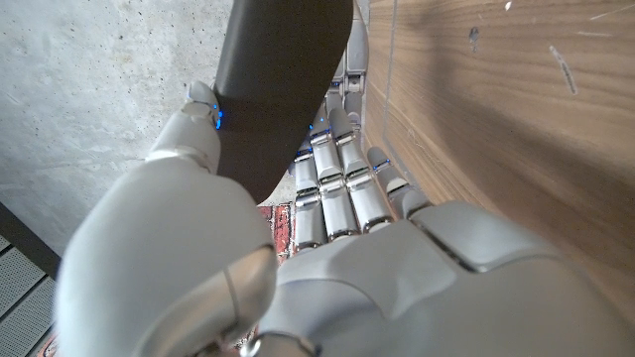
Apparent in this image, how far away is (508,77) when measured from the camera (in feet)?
0.603

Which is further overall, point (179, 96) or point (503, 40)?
point (179, 96)

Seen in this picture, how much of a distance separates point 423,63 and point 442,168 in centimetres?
14.1

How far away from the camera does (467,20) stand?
223 mm

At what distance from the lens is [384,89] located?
477 millimetres

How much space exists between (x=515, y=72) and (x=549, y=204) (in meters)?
0.098

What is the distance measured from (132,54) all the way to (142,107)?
14.3cm

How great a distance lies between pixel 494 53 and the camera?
195mm

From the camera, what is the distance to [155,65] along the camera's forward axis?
26.22 inches

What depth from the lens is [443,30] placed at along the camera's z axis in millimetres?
265

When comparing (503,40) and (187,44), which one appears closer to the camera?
(503,40)

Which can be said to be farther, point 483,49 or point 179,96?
point 179,96

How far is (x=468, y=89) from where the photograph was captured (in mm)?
230

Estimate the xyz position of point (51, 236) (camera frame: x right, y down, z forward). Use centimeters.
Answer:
(-117.0, 21.5, 98.8)

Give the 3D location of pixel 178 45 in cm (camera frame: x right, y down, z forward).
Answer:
(-38.9, -37.0, 63.8)

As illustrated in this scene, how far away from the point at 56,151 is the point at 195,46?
0.681 m

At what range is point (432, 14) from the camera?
283mm
